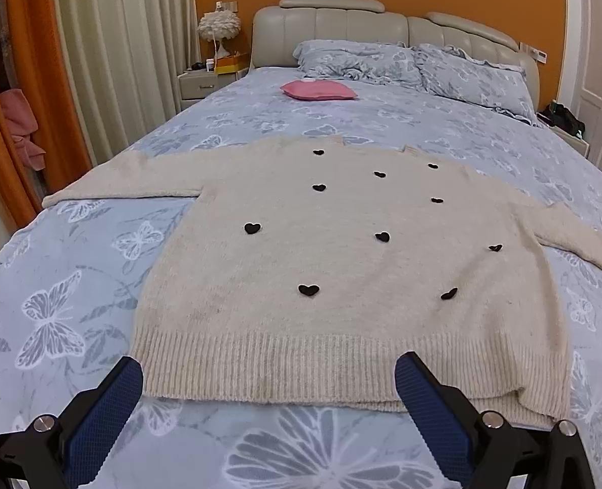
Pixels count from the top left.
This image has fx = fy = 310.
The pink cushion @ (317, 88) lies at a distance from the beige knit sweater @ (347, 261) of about 81.0 cm.
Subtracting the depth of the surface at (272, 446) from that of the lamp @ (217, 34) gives 142.8 cm.
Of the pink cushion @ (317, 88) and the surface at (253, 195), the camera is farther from the pink cushion @ (317, 88).
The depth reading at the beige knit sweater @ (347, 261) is 33.1 cm.
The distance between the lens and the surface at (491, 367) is 22.8 cm.
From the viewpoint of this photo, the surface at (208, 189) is 43.4 cm away.
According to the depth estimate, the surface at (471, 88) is 117.9 cm from the camera.
